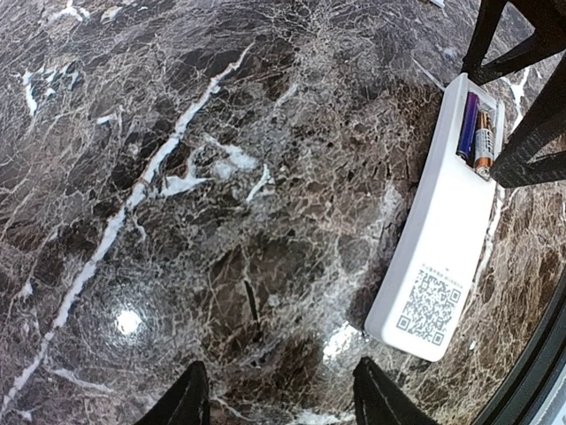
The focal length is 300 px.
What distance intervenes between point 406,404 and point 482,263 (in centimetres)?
11.2

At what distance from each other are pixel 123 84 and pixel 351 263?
0.144 metres

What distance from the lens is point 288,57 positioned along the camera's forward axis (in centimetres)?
14.7

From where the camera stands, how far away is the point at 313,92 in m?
0.144

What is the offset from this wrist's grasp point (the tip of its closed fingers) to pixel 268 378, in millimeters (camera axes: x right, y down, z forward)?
(-6, 17, 25)

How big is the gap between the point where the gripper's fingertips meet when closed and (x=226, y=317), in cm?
3.8

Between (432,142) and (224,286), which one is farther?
(432,142)

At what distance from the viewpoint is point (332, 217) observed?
133 mm

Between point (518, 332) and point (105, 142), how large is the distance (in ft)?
0.828

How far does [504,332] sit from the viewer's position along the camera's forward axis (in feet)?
0.431

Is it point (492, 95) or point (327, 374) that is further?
point (492, 95)

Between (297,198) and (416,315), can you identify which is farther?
(297,198)

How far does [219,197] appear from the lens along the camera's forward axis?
130 millimetres

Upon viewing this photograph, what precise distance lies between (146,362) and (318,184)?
0.363 ft

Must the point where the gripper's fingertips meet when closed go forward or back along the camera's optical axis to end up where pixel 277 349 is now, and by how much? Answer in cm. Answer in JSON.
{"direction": "forward", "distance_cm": 2.8}

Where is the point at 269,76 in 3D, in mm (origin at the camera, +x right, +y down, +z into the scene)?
(-3, -69, 144)

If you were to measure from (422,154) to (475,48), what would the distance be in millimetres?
77

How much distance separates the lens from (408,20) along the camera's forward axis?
0.165 meters

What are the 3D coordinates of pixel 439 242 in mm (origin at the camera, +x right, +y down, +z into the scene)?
(68, 12, 114)

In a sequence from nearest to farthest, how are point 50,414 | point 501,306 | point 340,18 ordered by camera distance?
point 50,414, point 501,306, point 340,18

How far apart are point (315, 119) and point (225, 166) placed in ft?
0.161

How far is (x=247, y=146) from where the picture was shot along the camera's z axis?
0.444 ft

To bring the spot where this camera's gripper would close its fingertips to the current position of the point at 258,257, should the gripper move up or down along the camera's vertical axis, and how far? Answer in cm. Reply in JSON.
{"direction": "up", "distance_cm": 3.6}

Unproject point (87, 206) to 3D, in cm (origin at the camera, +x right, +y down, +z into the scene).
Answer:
(-8.8, -0.3, 12.3)

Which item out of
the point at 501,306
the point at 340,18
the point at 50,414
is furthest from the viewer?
the point at 340,18

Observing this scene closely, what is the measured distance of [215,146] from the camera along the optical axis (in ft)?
0.440

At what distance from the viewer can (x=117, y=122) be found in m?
0.132
